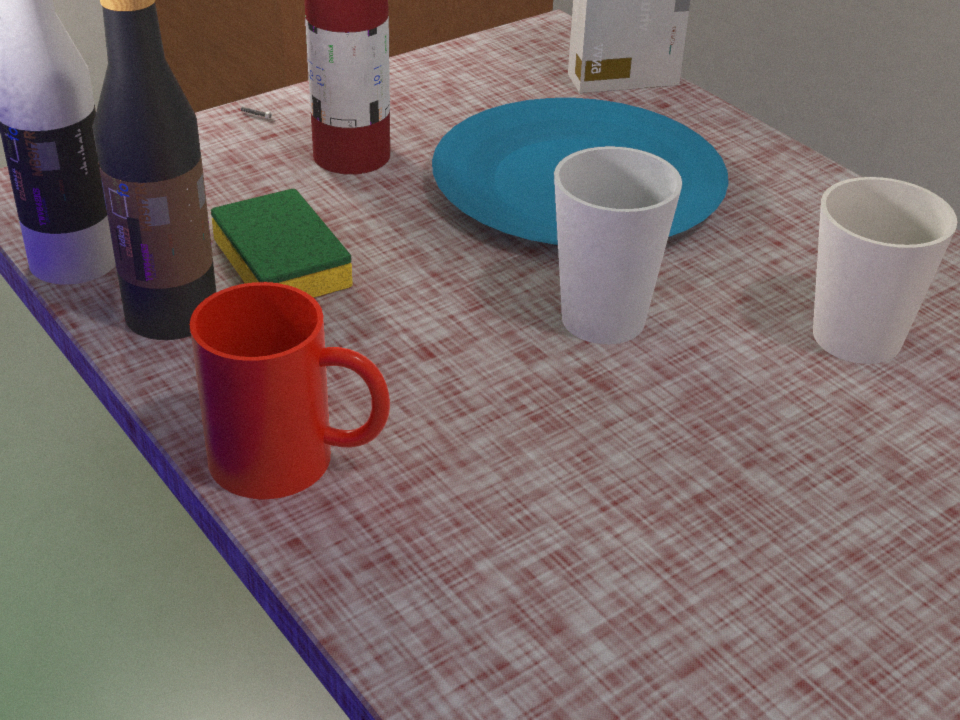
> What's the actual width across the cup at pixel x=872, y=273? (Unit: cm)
roughly 7.1 centimeters
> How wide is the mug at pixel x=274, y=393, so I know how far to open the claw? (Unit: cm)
Looks like 9.8 centimeters.
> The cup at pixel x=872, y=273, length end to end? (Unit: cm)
Roughly 11.6 centimeters.
